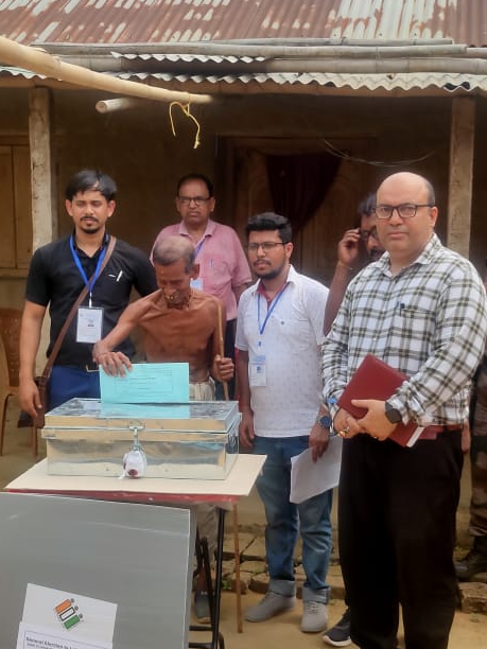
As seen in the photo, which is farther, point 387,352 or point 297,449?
point 297,449

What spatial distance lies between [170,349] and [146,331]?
0.13 metres

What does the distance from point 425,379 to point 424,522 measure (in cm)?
53

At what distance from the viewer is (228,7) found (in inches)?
315

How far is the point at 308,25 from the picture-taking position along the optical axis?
752 centimetres

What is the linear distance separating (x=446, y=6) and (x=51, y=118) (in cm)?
356

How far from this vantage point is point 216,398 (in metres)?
4.22

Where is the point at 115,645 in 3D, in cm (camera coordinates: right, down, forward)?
(-43, 108, 297)

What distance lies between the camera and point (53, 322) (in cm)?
421

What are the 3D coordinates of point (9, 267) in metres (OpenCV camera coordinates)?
(-2.09, -0.49, 8.24)

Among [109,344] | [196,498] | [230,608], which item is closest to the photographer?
[196,498]

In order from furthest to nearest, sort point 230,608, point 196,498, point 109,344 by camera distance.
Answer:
point 230,608
point 109,344
point 196,498

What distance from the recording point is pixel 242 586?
474 cm

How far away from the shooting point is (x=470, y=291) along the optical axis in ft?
10.3

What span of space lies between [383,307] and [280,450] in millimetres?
1111

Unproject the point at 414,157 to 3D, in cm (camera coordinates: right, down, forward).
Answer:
(140, -136, 747)

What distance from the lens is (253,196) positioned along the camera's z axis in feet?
26.0

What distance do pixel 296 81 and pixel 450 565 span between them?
3.14m

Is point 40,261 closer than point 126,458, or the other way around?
point 126,458

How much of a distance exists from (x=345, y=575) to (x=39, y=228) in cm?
338

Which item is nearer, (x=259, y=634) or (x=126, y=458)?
(x=126, y=458)

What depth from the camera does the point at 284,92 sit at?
551 cm

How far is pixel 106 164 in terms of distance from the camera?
26.1ft
